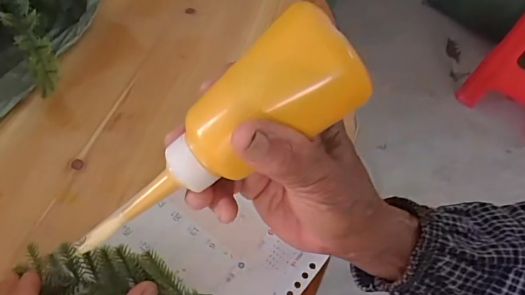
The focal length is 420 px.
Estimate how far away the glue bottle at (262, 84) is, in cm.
21.5
